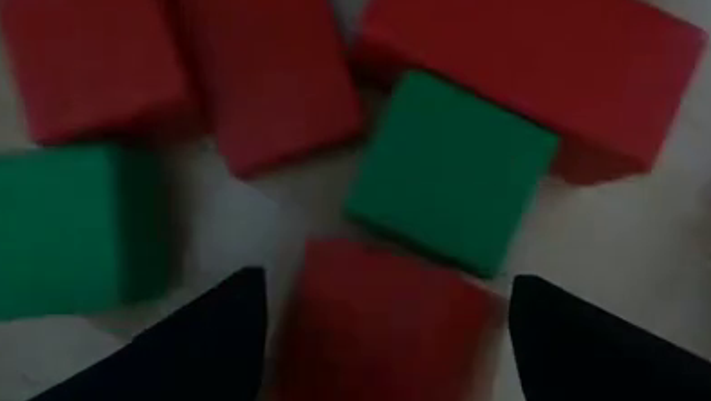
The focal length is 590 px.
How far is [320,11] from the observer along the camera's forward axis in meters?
0.12

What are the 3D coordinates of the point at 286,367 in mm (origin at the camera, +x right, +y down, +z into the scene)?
(-12, 29, 102)

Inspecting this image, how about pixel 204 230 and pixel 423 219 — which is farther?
pixel 204 230

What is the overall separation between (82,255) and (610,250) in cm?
11.2

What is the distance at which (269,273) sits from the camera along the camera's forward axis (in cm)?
13.2

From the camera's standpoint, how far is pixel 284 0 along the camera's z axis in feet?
0.39

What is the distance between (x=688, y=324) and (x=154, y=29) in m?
0.13

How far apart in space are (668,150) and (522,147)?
52mm

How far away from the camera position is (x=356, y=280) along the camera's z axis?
0.332 feet

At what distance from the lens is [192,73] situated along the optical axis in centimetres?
11.7

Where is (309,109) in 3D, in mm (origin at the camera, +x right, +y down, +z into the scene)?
(-9, -18, 118)

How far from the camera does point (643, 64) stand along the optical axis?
11.1cm

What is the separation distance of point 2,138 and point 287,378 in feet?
0.29

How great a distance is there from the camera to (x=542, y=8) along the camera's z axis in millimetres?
110

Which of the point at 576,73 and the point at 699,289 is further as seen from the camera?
the point at 699,289

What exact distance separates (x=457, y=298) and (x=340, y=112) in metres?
0.04

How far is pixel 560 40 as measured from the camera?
0.360 ft

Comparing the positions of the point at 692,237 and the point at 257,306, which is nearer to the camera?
the point at 257,306

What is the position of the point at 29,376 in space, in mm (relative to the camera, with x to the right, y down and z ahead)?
(-73, 39, 129)

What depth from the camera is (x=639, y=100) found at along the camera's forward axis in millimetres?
110
